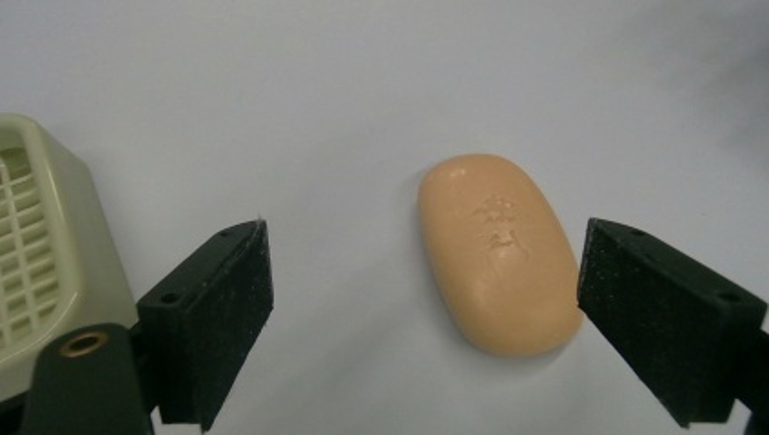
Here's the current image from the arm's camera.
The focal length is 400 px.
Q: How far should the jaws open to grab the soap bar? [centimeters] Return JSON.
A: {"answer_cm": 5.5}
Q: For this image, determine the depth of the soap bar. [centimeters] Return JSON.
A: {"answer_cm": 14.9}
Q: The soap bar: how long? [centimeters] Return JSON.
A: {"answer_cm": 8.7}
